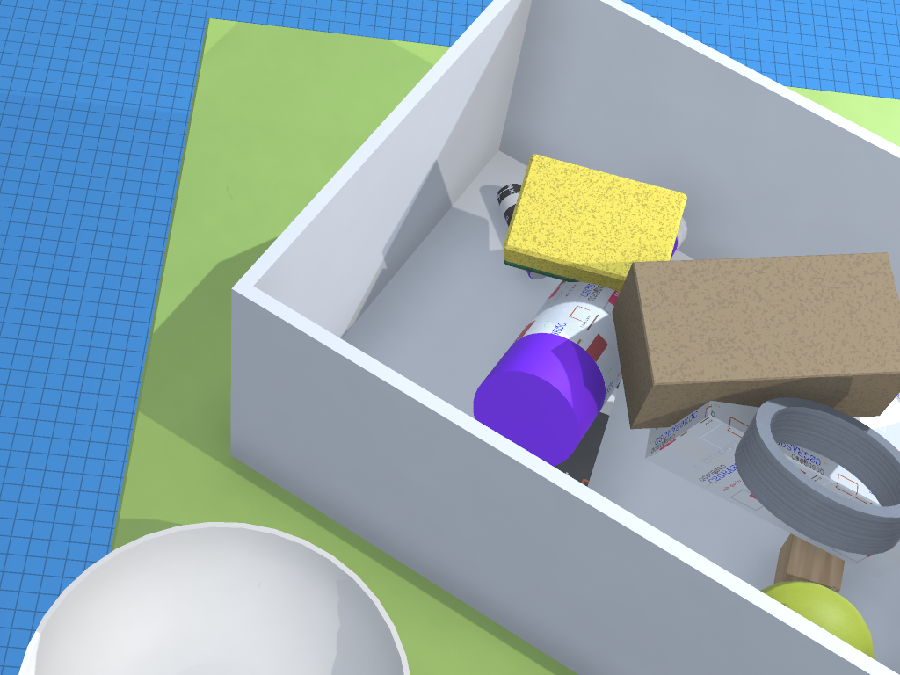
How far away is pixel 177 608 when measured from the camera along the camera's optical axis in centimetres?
86.6

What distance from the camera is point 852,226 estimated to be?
95.3cm

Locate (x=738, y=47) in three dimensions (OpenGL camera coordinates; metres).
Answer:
(0.372, 0.373, -2.069)

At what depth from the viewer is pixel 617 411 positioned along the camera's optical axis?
98.2 cm

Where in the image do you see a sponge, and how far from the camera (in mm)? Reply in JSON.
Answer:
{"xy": [589, 223], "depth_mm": 888}

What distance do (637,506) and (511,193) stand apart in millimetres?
227

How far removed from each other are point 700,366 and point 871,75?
1.372 m

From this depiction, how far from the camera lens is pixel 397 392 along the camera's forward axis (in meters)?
0.778

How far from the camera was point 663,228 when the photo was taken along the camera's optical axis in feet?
2.907

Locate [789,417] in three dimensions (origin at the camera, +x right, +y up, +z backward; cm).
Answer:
(17.4, -4.1, -82.5)

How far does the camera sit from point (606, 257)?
882 millimetres

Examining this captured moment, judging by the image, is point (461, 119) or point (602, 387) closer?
point (602, 387)

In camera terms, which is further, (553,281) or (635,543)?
(553,281)

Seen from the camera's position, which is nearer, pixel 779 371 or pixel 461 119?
pixel 779 371

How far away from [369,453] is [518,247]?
0.471 ft

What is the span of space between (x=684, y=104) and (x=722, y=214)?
8.5 cm

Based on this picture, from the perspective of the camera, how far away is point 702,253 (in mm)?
1045

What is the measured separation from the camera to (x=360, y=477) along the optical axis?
865 millimetres
